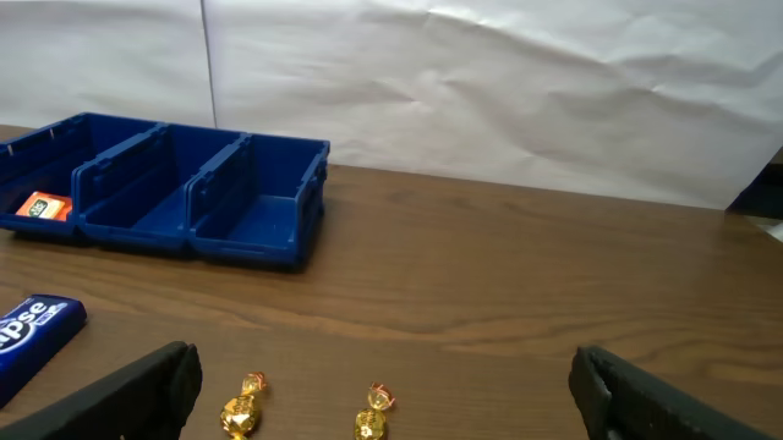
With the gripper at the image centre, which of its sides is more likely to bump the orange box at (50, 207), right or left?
left

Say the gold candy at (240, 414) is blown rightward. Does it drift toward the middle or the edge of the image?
the middle

